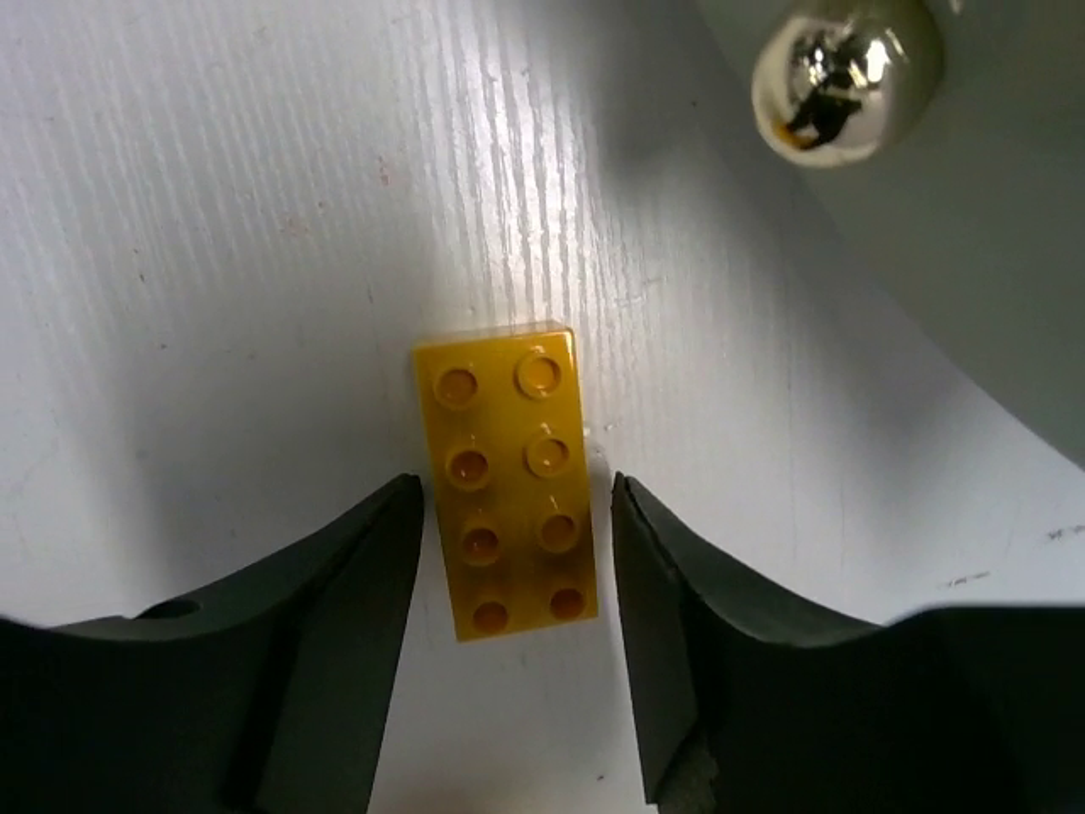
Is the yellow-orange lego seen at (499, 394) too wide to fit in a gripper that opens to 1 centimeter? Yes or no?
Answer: Yes.
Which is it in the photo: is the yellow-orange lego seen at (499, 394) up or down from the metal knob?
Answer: down
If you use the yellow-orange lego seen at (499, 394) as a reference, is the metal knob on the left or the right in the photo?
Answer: right
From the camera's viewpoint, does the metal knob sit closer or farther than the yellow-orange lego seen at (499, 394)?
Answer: closer
